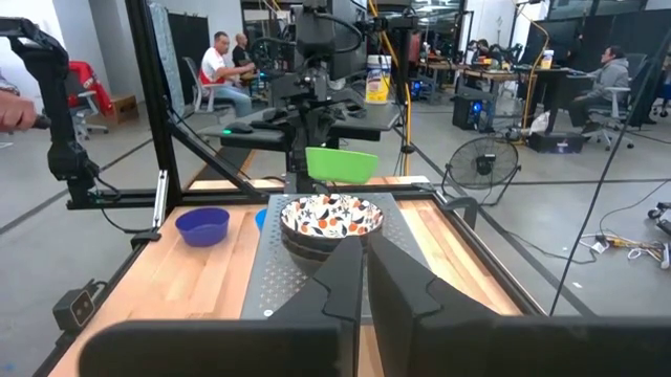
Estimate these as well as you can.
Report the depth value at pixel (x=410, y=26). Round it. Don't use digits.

one hundred forty-one centimetres

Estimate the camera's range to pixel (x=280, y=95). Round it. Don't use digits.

fifty-six centimetres

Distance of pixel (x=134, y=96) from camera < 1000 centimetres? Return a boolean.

true

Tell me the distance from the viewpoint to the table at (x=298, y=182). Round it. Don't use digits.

ninety-two centimetres

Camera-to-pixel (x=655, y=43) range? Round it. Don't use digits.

four hundred twenty-three centimetres

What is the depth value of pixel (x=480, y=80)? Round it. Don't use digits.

five hundred nineteen centimetres

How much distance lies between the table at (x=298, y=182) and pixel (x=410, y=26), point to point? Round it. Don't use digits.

ninety-two centimetres

